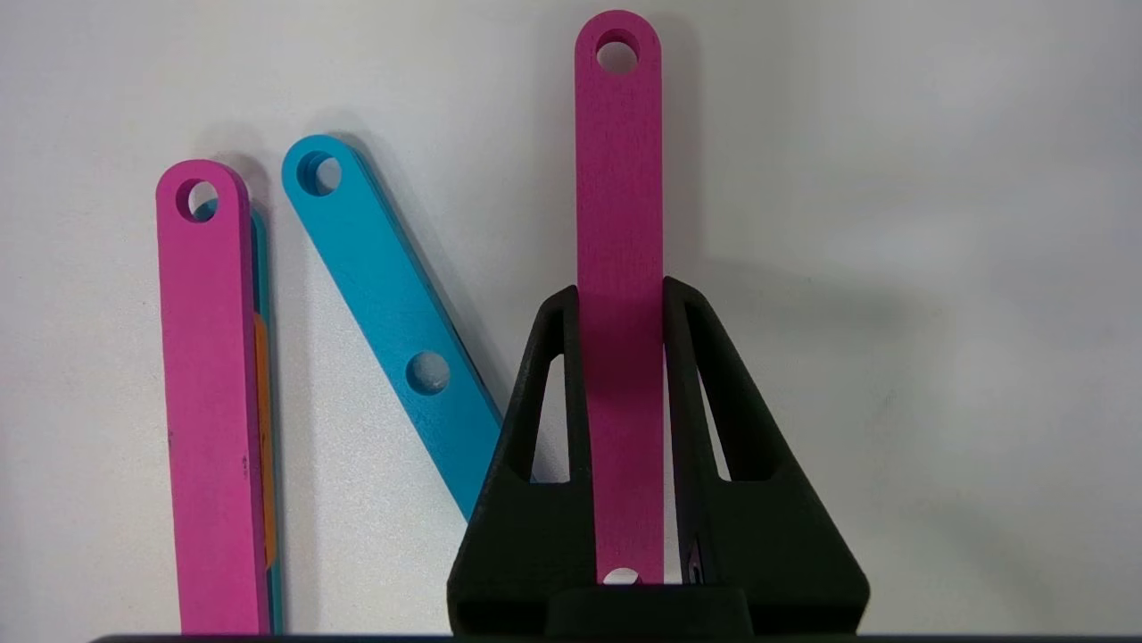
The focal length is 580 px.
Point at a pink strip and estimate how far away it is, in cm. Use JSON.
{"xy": [616, 99], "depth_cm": 11.8}
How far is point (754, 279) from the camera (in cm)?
13.0
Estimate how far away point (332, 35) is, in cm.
13.2
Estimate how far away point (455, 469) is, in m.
0.131
